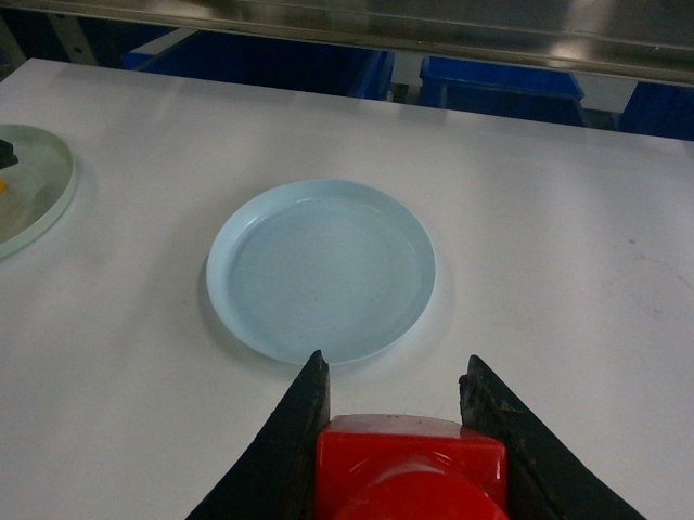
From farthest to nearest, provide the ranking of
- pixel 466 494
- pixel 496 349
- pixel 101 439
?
pixel 496 349
pixel 101 439
pixel 466 494

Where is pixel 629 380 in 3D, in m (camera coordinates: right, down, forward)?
(0.201, 0.083, 0.320)

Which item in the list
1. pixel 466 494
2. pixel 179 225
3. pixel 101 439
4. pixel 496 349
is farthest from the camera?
pixel 179 225

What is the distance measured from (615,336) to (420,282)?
157 millimetres

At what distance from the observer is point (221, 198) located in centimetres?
41.4

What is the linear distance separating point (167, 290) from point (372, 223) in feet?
0.599

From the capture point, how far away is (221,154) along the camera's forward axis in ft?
1.480

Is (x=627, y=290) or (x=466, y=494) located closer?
(x=466, y=494)

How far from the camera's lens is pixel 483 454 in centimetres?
7.3

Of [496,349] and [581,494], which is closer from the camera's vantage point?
[581,494]

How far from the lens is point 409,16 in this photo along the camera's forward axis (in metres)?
0.410

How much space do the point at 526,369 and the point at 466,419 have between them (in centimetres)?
25.3

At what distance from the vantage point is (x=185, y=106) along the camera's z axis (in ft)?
1.635

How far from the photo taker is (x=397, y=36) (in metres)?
0.439

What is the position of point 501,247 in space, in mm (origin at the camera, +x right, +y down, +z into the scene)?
(130, -19, 390)

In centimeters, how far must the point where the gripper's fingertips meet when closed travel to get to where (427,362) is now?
23.0

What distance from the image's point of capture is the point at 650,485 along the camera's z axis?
27.8 centimetres

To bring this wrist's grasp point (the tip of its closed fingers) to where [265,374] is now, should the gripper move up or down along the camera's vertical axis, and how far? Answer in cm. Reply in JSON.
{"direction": "down", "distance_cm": 5.3}

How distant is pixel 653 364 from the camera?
32.8cm

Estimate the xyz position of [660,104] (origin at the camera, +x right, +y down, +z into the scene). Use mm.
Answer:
(542, -294, 776)

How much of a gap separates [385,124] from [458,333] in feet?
0.870

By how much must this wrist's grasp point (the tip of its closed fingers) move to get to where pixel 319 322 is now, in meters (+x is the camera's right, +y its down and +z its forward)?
(-0.037, 0.018, 0.236)

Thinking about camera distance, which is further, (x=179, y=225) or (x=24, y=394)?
(x=179, y=225)

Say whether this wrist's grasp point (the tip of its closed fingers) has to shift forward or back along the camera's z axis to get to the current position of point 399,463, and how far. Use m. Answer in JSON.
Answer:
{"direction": "back", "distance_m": 0.029}

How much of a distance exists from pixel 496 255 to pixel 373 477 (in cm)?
33.8

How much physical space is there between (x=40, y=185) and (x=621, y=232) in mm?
551

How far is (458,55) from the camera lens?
43.4 cm
